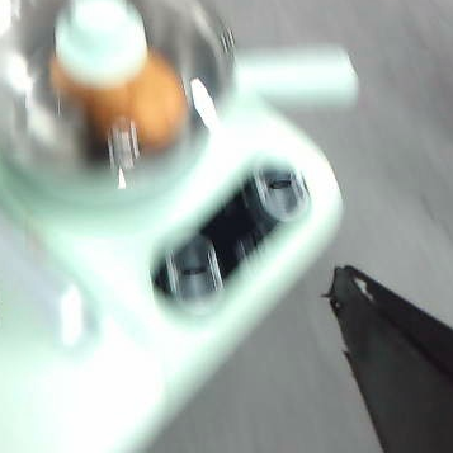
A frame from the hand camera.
- left/right distance from the fingertips to the orange-brown potato at <144, 104>
- Left 12 millimeters
- Need depth of the orange-brown potato at <144, 104> from the camera.
[A] 476 millimeters
[B] 707 millimeters
[C] 321 millimeters
- [C]
